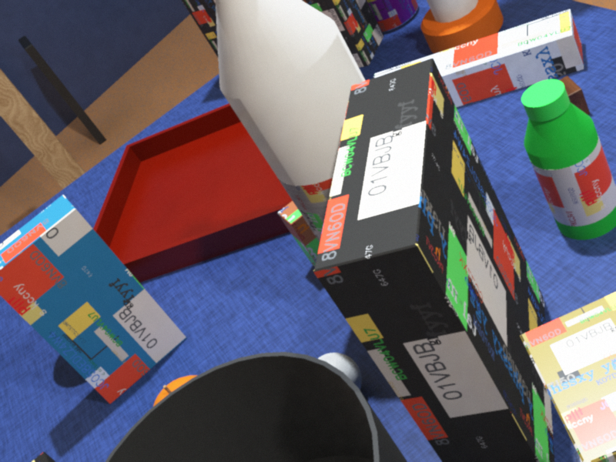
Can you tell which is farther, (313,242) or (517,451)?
(313,242)

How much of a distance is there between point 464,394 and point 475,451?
0.177 feet

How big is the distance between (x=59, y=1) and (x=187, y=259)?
3012 mm

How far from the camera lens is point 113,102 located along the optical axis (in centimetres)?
362.9

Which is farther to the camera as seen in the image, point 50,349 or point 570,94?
point 50,349

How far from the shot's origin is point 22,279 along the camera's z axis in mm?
689

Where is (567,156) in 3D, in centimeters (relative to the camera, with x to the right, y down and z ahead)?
(18.1, -5.2, 59.2)

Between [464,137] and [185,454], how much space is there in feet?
0.92

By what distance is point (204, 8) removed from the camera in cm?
102.6

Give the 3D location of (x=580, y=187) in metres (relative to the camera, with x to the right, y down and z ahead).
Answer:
(0.195, -0.031, 0.609)

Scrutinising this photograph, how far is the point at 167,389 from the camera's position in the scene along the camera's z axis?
642 mm

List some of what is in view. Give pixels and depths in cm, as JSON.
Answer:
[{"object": "bottle", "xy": [569, 162], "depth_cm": 59.5}]

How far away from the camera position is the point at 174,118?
3.783 feet

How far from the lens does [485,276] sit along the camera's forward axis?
48.1cm

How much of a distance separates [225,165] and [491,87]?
32.3 cm

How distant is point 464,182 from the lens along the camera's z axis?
0.49 m

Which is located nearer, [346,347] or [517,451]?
[517,451]

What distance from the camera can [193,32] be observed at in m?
3.77
